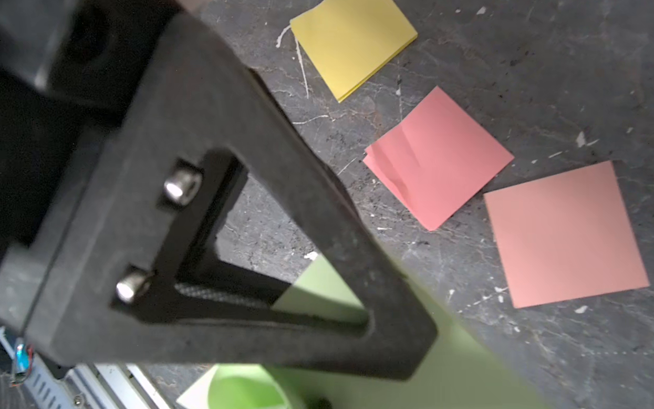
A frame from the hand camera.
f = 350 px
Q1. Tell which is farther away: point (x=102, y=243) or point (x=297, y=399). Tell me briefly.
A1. I think point (x=297, y=399).

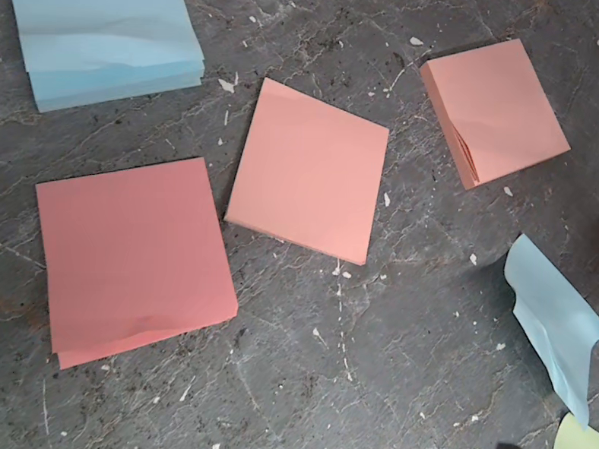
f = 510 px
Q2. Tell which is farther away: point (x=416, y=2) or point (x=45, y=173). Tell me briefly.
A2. I think point (x=416, y=2).

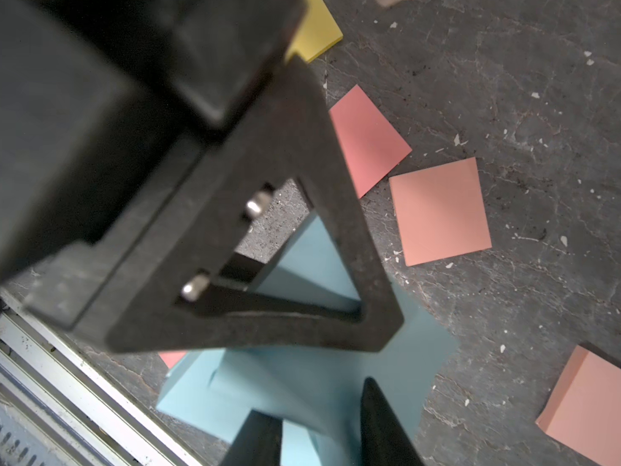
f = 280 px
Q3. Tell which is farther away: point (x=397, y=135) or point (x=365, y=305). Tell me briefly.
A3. I think point (x=397, y=135).

